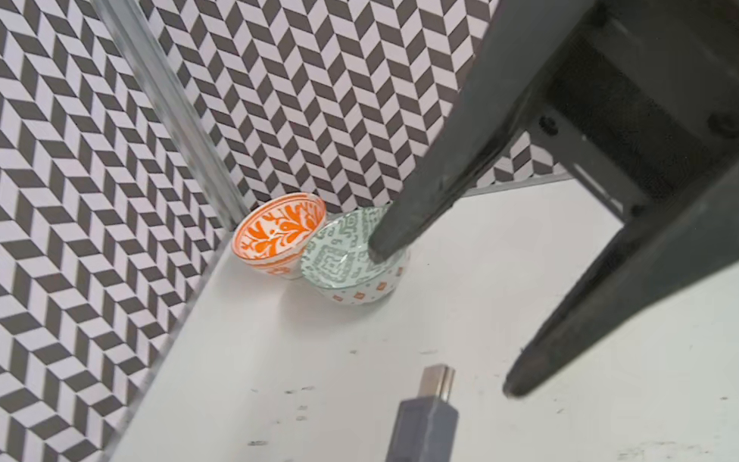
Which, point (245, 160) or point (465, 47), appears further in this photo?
point (245, 160)

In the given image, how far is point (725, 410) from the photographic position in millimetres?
331

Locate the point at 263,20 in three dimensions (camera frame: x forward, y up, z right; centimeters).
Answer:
(60.7, 22.3, -11.9)

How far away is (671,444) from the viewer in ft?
1.066

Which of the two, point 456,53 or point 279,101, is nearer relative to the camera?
point 456,53

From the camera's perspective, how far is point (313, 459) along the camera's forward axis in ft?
1.314

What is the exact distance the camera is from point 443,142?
0.391 feet

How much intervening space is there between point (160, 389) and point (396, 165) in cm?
38.7

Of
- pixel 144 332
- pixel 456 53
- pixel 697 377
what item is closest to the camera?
pixel 697 377

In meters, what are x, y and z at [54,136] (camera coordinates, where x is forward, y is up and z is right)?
(0.496, 0.082, -0.301)

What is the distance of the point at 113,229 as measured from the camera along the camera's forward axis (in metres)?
0.540

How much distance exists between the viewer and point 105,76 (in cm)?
56.9

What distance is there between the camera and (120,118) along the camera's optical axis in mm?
576

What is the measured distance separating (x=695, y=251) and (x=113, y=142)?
0.578m

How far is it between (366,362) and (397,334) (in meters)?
0.040

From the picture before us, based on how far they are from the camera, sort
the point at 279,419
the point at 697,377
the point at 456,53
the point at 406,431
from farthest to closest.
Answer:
the point at 456,53 → the point at 279,419 → the point at 697,377 → the point at 406,431

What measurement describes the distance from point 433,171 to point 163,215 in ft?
1.832

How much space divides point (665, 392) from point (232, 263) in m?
0.481

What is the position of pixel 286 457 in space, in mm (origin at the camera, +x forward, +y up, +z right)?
(410, -178, -68)

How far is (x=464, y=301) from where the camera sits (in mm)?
477

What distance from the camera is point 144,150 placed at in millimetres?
603

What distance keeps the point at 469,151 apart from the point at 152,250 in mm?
546

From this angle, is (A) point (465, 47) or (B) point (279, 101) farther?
(B) point (279, 101)
